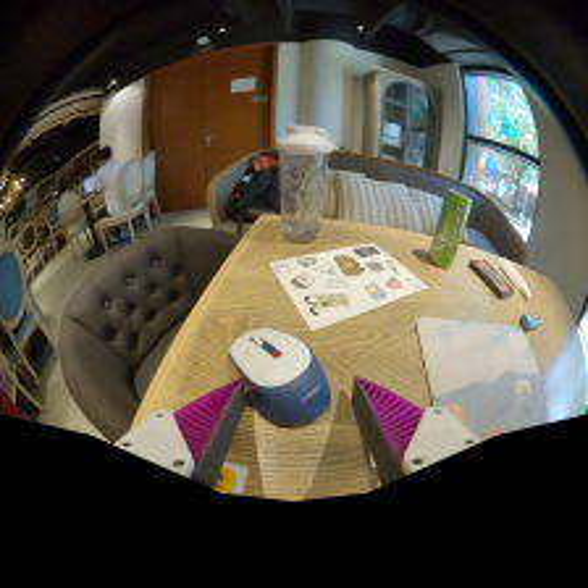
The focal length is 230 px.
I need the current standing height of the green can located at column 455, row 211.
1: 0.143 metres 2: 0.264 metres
1
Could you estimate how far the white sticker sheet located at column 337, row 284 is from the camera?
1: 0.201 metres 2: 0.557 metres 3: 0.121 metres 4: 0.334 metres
4
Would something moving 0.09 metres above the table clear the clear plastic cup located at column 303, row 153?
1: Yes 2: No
2
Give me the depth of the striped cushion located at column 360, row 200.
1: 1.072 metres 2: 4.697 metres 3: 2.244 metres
1
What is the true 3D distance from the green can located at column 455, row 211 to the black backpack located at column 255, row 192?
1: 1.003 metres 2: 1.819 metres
1
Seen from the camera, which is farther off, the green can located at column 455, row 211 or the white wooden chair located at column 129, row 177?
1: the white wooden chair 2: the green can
1
